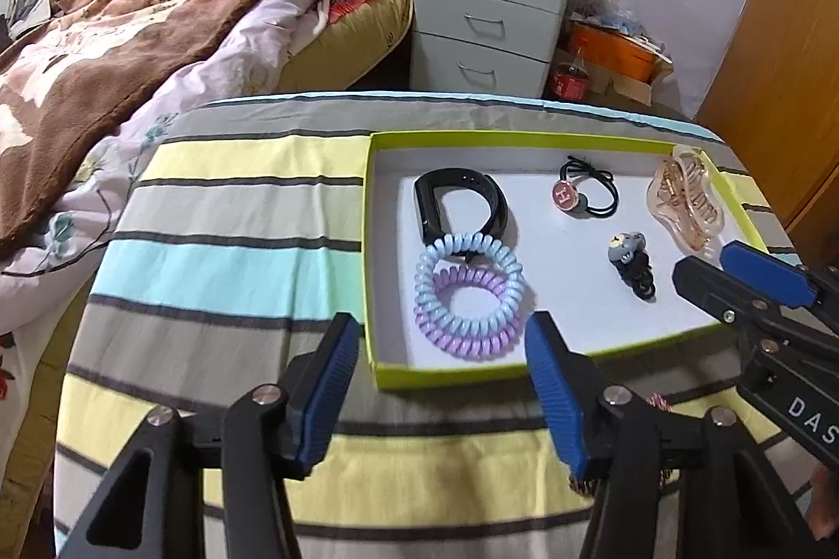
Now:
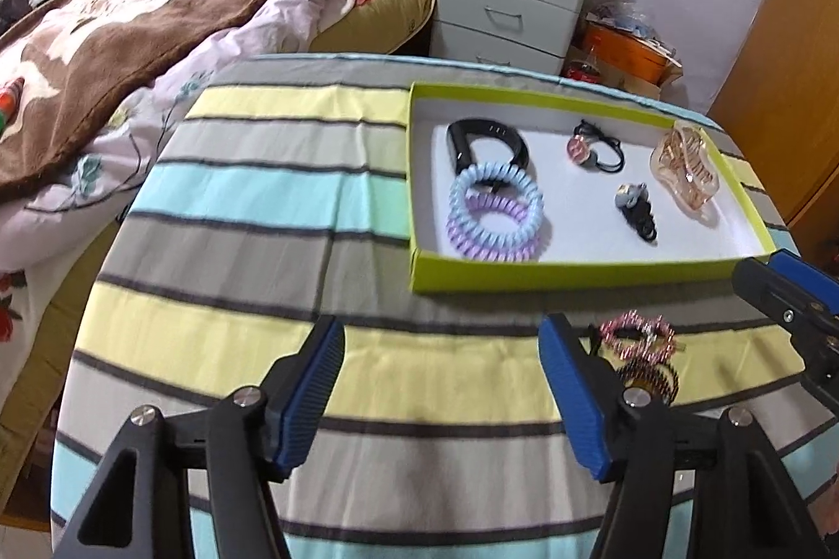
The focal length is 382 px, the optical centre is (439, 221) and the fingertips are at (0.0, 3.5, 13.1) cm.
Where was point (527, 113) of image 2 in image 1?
[505, 154]
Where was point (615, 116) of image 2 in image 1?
[607, 148]
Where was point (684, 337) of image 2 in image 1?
[682, 405]
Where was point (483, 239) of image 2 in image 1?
[454, 327]
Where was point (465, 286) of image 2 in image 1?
[436, 382]
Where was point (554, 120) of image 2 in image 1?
[537, 159]
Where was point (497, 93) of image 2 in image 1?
[470, 135]
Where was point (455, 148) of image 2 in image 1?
[422, 211]
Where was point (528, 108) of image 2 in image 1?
[506, 150]
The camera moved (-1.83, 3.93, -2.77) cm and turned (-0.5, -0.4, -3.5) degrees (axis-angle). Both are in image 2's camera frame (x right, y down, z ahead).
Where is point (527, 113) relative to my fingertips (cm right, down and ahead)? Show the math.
In image 1: (505, 154)
Lens distortion: too large to triangulate
Depth by eye: about 28.3 cm
Right of the camera: about 6.8 cm
Down from the camera: about -8.5 cm
Offset = (right, down, depth) - fingertips = (6.8, -8.5, 28.3) - (0.0, 3.5, 13.1) = (6.8, -12.0, 15.2) cm
Between the fingers? no
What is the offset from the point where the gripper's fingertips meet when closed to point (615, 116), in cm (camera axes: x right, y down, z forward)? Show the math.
In image 1: (607, 148)
Lens distortion: too large to triangulate
Depth by eye: about 29.0 cm
Right of the camera: about 14.9 cm
Down from the camera: about -8.9 cm
Offset = (right, down, depth) - fingertips = (14.9, -8.9, 29.0) - (0.0, 3.5, 13.1) = (14.9, -12.4, 15.9) cm
Between the fingers? no
